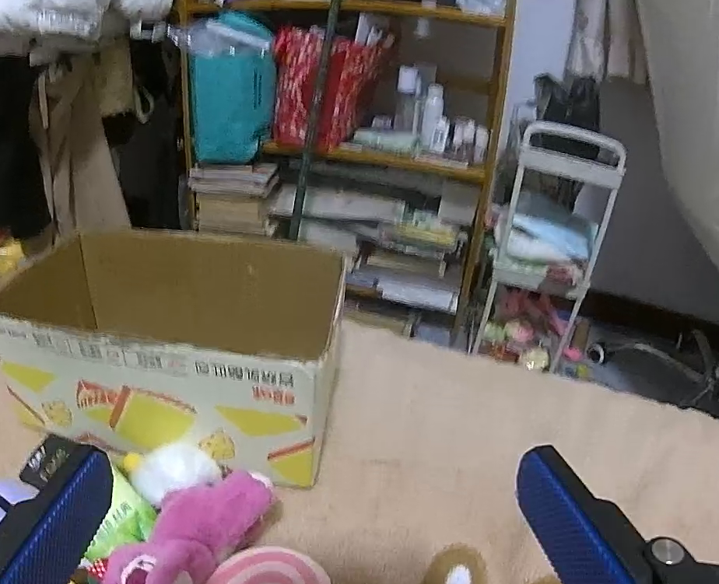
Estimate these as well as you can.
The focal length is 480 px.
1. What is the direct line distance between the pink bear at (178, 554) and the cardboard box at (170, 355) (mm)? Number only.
111
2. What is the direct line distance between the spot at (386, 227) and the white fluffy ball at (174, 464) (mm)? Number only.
874
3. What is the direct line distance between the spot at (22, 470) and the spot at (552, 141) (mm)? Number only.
847
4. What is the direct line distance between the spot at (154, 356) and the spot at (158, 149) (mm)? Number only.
1042
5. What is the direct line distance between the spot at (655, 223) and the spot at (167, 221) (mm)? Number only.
1348
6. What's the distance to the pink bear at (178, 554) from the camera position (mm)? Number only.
192
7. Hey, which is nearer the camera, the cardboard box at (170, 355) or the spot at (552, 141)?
cardboard box at (170, 355)
